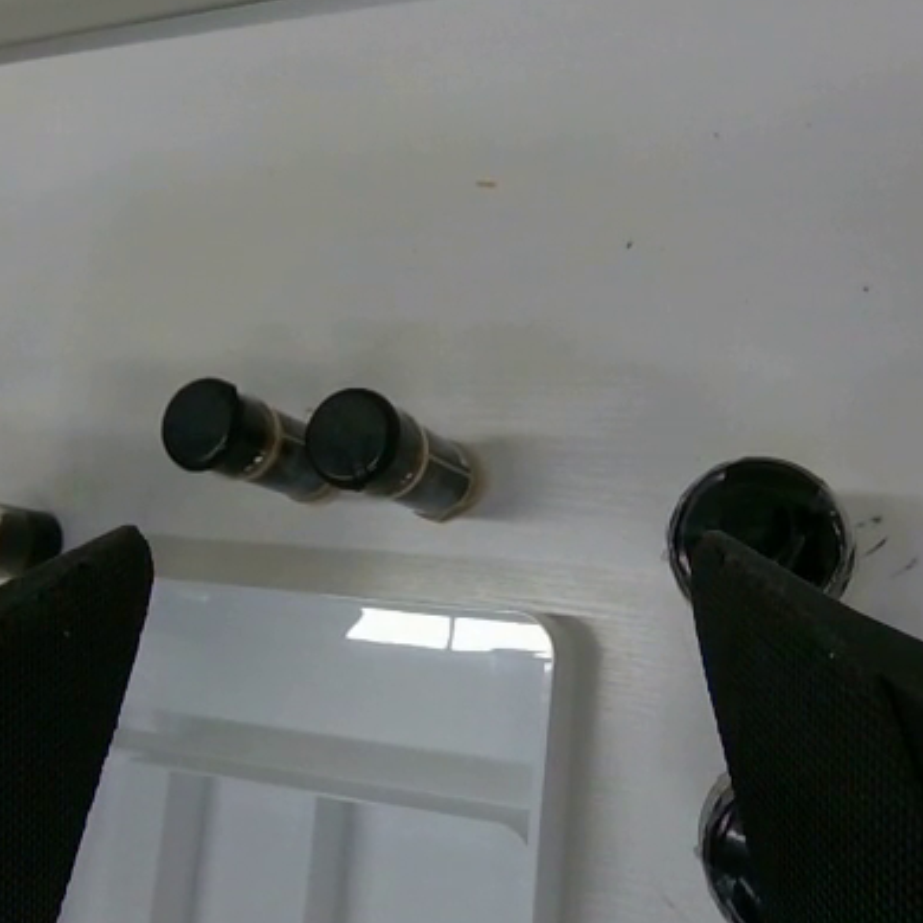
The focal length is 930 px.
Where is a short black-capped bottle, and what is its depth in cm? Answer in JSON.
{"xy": [368, 446], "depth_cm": 36.2}
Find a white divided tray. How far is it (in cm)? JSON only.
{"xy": [325, 824], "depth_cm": 43.9}
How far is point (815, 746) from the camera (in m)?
0.096
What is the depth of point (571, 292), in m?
0.459
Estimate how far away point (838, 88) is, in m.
0.433
